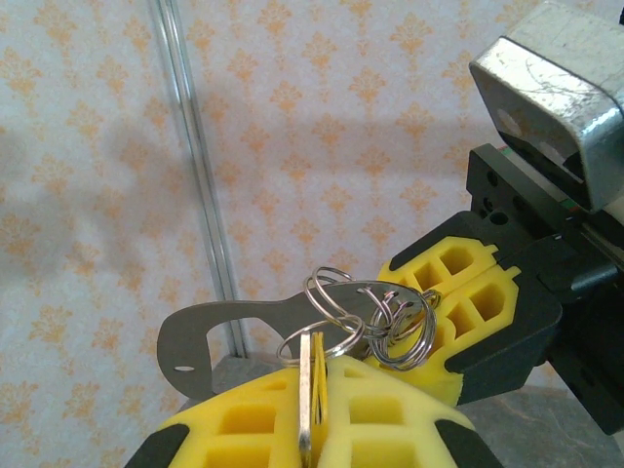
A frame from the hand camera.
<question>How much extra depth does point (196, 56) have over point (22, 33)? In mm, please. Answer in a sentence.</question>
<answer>The camera's distance to point (196, 56) is greater than its distance to point (22, 33) by 223 millimetres.</answer>
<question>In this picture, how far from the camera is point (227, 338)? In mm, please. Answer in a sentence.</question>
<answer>From where the picture was taken, point (227, 338) is about 866 millimetres away.</answer>
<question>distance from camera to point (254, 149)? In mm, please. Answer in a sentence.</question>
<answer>Looking through the camera, point (254, 149) is about 711 millimetres away.</answer>
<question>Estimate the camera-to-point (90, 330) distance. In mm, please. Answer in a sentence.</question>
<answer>From where the picture was taken, point (90, 330) is about 550 millimetres away.</answer>
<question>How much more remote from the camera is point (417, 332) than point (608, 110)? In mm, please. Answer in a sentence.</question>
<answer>Point (417, 332) is more remote from the camera than point (608, 110) by 55 millimetres.</answer>
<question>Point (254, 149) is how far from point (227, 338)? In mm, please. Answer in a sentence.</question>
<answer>The actual distance between point (227, 338) and point (254, 149) is close to 431 millimetres.</answer>
